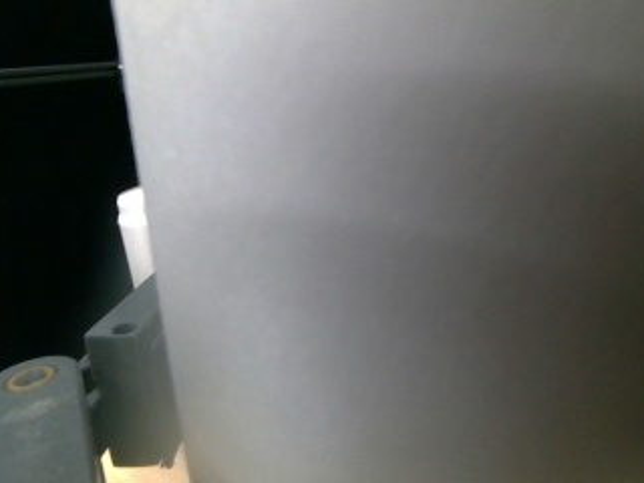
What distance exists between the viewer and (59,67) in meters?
1.148

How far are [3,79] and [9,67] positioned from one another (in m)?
0.040

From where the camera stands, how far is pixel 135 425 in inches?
3.23

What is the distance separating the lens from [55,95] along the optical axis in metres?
1.139

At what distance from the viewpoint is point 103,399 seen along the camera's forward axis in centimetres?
8.0

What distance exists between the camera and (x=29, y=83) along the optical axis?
3.590 feet

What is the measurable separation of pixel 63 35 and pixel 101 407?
136.2 centimetres

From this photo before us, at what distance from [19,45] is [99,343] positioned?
4.310 ft

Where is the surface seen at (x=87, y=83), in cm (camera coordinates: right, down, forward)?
(-61.2, -41.5, 119.2)

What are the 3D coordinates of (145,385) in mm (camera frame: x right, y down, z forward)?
(-31, 25, 79)

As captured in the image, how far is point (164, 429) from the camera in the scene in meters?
0.084

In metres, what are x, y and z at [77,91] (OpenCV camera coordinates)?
(-0.627, -0.387, 1.174)

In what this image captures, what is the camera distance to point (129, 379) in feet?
0.257

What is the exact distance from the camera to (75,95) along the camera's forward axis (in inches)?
46.14

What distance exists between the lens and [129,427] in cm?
8.2

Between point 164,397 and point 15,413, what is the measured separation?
0.022 metres
